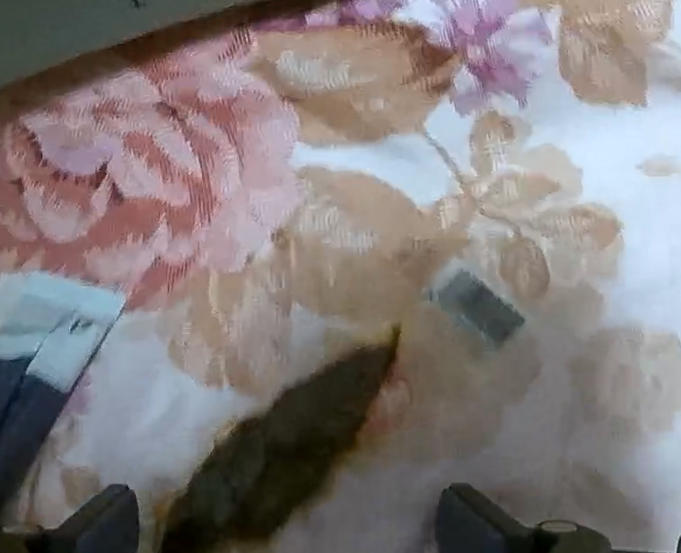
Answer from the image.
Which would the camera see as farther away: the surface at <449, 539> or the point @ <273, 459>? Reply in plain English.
Comparing the point @ <273, 459> and the surface at <449, 539>, the more distant object is the point @ <273, 459>.
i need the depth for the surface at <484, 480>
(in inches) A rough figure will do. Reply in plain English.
The depth of the surface at <484, 480> is 6 inches.
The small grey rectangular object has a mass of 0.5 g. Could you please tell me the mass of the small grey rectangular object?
0.5 g
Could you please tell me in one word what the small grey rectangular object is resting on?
Fabric
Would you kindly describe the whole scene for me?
A light fabric printed with pink and purple flowers and tan leaves fills most of the view. A dark, pointed, leaf-like object and a small grey rectangular object lie on it, with a pale and dark object at the left edge. Two dark gripper tips show along the bottom.
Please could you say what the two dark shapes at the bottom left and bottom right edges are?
The gripper's fingers
